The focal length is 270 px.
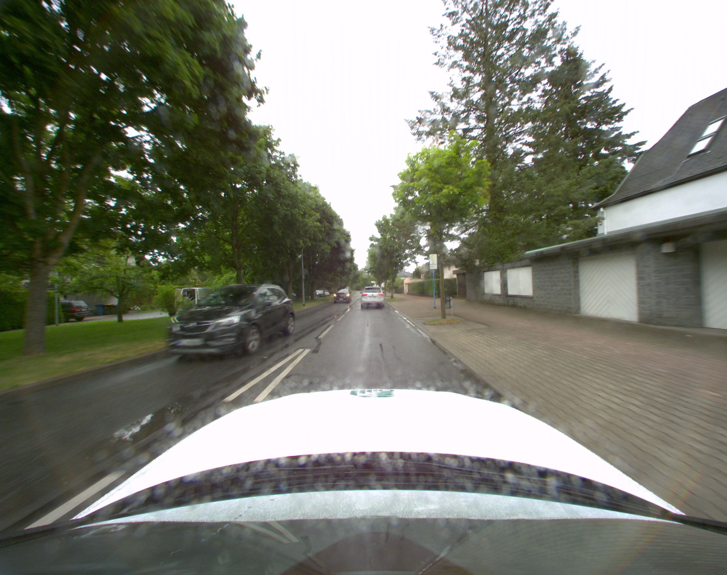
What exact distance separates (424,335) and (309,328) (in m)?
4.43

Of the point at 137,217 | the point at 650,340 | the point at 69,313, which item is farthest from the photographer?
the point at 69,313

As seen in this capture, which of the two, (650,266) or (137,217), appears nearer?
(650,266)

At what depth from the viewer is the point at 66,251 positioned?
7001mm

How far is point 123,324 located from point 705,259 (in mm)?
23960

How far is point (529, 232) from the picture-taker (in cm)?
1637

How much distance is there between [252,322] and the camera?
647cm

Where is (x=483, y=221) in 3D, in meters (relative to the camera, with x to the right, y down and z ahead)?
(8.08, -4.47, 19.17)

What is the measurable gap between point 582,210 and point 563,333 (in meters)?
21.4

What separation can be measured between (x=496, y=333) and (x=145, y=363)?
28.3 feet

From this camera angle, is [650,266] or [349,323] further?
[349,323]

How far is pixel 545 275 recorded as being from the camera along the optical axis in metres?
11.4

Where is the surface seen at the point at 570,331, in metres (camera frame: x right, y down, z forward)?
(5.24, 1.18, 7.08)

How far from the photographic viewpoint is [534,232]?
16.2m

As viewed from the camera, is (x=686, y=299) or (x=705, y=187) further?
(x=705, y=187)

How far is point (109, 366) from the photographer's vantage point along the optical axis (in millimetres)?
5247

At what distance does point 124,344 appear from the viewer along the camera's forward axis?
762 cm

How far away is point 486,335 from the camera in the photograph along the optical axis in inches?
300

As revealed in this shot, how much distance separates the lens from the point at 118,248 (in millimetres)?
14408

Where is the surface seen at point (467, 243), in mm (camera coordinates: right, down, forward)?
(6182, -2625, 17018)

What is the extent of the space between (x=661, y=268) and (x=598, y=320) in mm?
2016

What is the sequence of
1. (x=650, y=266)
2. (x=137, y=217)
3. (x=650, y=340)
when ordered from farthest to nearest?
1. (x=137, y=217)
2. (x=650, y=266)
3. (x=650, y=340)

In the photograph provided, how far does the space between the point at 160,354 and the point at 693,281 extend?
13.0 meters
